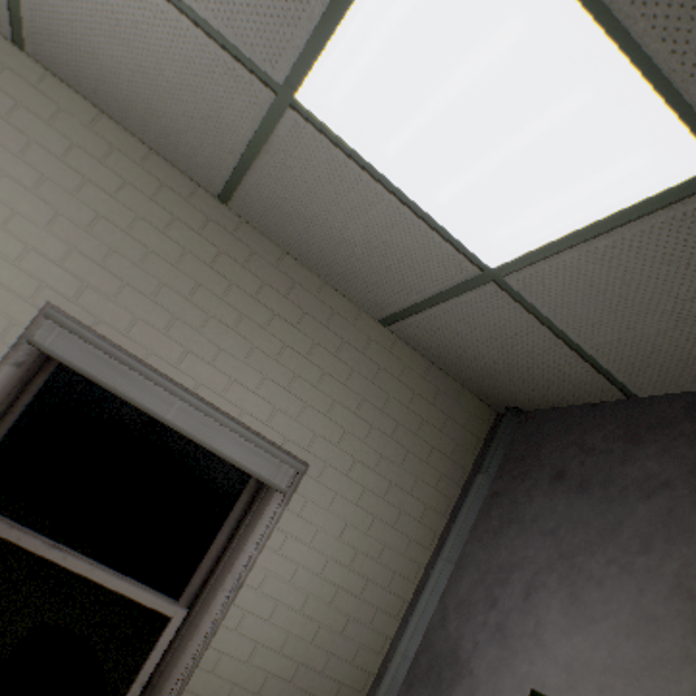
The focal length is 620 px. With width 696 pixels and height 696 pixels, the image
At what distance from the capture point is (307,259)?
314 centimetres

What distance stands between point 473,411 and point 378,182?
1.64m

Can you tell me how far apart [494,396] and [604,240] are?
1529 millimetres

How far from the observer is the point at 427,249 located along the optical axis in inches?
100

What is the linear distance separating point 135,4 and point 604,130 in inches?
63.0

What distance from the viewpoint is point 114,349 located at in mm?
2734

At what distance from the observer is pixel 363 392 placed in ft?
10.7

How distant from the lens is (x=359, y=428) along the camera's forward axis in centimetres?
321

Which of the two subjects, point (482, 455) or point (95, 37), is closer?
point (95, 37)

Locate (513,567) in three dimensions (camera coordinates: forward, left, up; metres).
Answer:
(2.65, -0.75, -0.99)

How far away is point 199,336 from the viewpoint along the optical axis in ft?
9.73

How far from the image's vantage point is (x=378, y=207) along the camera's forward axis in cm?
247

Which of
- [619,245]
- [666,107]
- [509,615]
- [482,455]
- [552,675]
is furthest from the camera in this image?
[482,455]

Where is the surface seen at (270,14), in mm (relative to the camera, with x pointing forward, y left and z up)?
(1953, 218, 981)

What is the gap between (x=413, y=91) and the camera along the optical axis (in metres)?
1.91

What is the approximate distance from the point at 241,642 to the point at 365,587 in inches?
26.0

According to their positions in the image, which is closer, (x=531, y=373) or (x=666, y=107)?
(x=666, y=107)

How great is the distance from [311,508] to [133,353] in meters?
1.10

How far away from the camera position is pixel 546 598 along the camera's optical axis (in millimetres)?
2378

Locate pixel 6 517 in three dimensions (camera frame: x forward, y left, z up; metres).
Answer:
(2.67, 1.44, -0.73)

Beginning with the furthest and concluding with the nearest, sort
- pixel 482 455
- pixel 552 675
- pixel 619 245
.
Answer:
pixel 482 455 > pixel 552 675 > pixel 619 245

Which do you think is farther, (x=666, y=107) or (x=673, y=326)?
(x=673, y=326)

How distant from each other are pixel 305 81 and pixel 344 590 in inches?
89.8
